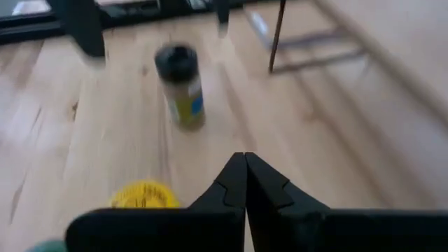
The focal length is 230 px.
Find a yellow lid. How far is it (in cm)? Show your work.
Pixel: (145, 194)
Edge pixels: (116, 194), (173, 194)
Size in the image = 173 - 116 = 57 px
Real size ≈ 3.7 cm
Distance from the camera = focal length · real size / size in the image = 230 · 3.7 / 57 = 14.9 cm
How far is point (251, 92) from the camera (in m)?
0.35
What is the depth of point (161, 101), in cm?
34.4
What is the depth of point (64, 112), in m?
0.34
